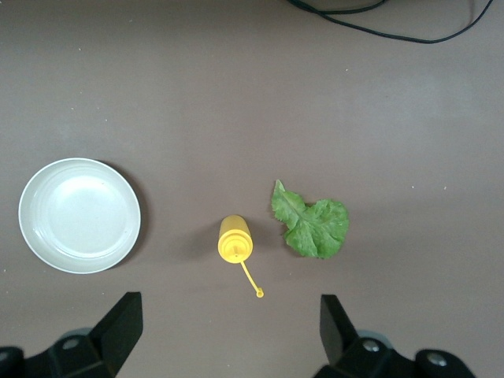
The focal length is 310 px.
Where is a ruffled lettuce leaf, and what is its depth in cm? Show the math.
Pixel: (313, 224)
Edge pixels: (273, 211), (345, 237)
Size in the image = √((345 − 273)² + (237 − 211)²) = 77 px
Real size ≈ 14.5 cm
Depth = focal length × real size / size in the image = 310 × 14.5 / 77 = 58.4 cm
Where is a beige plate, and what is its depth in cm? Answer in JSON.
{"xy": [80, 216], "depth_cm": 52.8}
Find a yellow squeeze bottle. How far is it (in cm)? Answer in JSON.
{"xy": [235, 239], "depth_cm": 40.6}
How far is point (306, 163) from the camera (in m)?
0.555
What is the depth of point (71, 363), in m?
0.096
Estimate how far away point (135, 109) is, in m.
0.525
